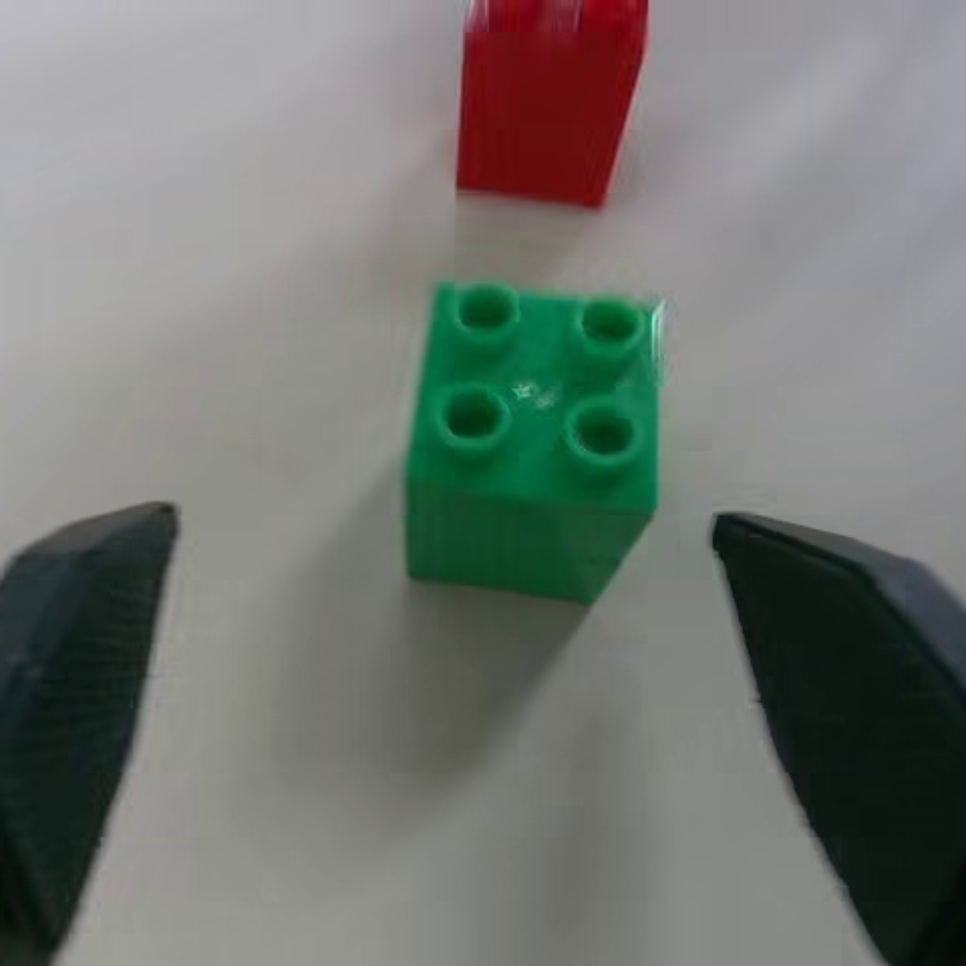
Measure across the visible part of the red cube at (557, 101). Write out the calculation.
Actual span ≈ 3.4 cm
Opposite edges: (459, 96), (630, 105)
Apparent span = √((630 − 459)² + (105 − 96)²) = 171 px
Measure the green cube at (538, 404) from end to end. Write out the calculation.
Actual span ≈ 4.7 cm
Opposite edges: (520, 592), (550, 294)
Apparent span = √((550 − 520)² + (592 − 294)²) = 300 px
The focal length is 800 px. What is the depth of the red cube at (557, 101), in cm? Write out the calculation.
Depth = focal length × actual span ÷ apparent span = 800 × 3.4 ÷ 171 = 15.9 cm
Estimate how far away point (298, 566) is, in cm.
13.6
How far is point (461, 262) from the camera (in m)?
0.17
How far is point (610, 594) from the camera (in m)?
0.13
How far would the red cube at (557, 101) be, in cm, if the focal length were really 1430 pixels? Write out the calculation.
Depth = focal length × actual span ÷ apparent span = 1430 × 3.4 ÷ 171 = 28.4 cm
